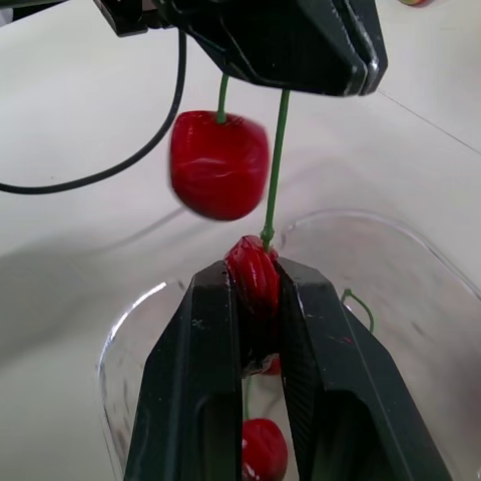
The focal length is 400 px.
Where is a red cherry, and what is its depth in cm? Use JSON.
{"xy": [218, 159], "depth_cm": 9.3}
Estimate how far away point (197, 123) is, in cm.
9.6
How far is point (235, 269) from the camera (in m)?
0.09
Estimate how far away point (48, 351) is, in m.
0.24
